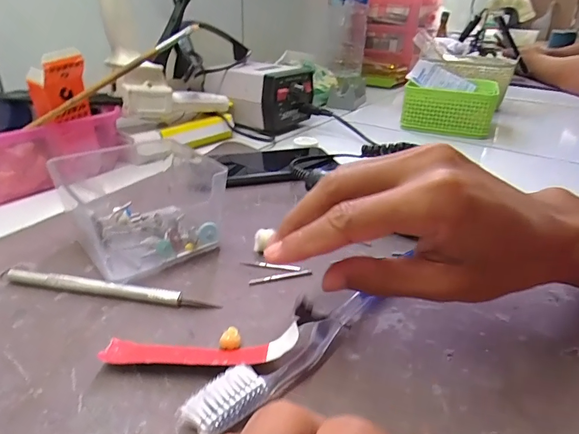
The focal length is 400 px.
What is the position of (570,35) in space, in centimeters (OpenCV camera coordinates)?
(94.5, -60.9, 133.6)

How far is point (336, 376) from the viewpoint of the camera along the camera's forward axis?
199 millimetres

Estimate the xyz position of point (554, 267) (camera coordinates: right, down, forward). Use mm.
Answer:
(134, 25, 201)

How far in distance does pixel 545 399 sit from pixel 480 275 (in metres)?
0.071

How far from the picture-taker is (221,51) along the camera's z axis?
0.599 m

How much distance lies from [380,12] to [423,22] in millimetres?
110

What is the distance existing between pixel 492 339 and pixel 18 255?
0.317 metres

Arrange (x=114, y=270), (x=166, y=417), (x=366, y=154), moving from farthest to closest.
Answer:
(x=366, y=154), (x=114, y=270), (x=166, y=417)

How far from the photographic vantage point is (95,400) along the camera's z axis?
183 millimetres

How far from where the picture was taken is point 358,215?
0.584ft

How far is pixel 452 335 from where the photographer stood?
0.227m

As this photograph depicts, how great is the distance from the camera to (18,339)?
0.701ft

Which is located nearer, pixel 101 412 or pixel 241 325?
pixel 101 412

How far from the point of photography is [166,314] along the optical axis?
0.769 feet

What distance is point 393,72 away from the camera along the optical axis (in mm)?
905

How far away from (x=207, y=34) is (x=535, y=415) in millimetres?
579

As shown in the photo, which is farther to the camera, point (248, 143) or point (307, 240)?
point (248, 143)

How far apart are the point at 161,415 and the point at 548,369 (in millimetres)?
197

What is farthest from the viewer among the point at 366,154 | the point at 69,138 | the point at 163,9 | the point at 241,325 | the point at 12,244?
the point at 163,9

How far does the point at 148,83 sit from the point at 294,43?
769 mm

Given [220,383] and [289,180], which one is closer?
[220,383]

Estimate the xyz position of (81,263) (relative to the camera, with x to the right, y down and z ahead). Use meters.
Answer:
(-0.142, 0.032, 0.272)

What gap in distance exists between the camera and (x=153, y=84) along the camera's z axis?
1.479 feet
